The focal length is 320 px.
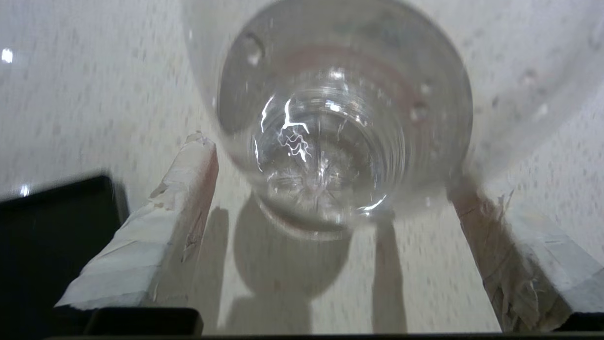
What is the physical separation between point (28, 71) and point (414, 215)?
0.789 feet

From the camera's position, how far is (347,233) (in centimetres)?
17.8

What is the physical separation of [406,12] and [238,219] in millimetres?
154

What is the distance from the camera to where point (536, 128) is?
18.1 centimetres

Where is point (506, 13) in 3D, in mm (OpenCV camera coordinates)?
(123, -94, 188)

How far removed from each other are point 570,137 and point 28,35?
0.329 metres

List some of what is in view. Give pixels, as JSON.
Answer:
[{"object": "bottle", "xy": [332, 116]}]

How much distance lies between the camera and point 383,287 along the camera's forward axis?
175 mm

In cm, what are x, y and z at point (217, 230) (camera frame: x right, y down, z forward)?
(-4.7, 3.4, 17.7)

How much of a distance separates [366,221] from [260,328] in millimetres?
82

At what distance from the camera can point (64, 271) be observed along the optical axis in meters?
0.168

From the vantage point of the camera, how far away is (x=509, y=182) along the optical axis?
0.587ft

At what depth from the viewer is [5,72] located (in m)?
0.186

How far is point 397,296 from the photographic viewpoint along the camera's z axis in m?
0.174

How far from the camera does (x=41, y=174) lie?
7.03 inches
